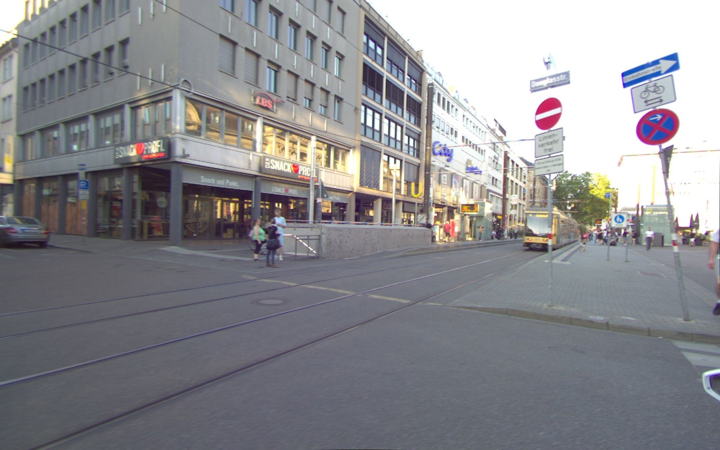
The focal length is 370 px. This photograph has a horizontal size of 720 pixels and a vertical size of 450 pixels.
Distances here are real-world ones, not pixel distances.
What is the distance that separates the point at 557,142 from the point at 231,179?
1792 centimetres

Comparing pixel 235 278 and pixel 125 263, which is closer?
pixel 235 278

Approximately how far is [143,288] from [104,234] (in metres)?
17.4

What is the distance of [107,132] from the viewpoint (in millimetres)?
21525

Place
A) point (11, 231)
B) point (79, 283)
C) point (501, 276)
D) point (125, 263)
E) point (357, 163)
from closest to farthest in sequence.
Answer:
point (79, 283), point (501, 276), point (125, 263), point (11, 231), point (357, 163)

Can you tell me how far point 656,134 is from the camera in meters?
6.15

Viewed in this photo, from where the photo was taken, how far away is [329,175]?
27717 mm

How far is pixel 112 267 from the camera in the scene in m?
10.6

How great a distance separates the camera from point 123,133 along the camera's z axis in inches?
795

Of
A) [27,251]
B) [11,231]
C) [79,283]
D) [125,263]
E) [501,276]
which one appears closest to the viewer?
[79,283]

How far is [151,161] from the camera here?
18488 mm

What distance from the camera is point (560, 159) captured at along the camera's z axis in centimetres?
649

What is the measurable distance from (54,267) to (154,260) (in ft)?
10.0

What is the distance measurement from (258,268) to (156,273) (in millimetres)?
2796

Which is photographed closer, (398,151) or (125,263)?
(125,263)

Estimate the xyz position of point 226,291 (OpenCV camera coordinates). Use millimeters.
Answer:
(-2863, 1283, 7773)

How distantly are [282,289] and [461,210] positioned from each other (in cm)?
3069

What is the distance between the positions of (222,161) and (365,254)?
928cm

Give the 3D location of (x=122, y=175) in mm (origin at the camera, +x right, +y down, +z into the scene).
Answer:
(-13119, -2745, 20192)

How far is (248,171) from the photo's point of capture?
21.6 m

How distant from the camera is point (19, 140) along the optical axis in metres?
29.3

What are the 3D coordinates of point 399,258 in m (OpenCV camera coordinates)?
(1.64, 1.30, 16.48)

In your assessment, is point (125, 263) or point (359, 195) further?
point (359, 195)
